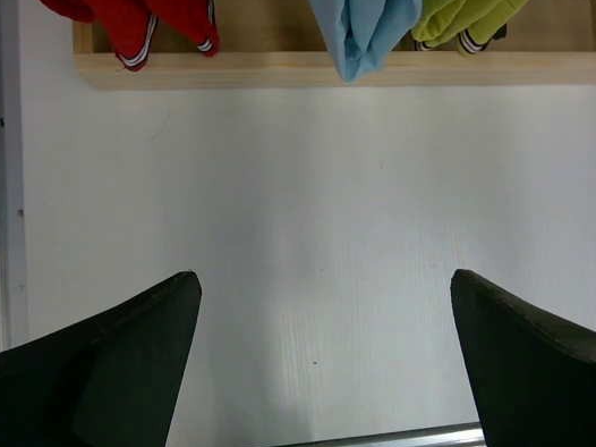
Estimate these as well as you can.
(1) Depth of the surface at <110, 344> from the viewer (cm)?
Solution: 9.3 cm or so.
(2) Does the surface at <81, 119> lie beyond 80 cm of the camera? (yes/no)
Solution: no
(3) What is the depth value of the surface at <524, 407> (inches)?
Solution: It's 3.6 in away.
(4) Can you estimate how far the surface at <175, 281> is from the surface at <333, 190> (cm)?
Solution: That's roughly 33.5 cm.
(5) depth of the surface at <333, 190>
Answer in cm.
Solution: The camera is 45.6 cm from the surface at <333, 190>.
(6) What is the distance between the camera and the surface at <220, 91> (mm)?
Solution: Maybe 453 mm.
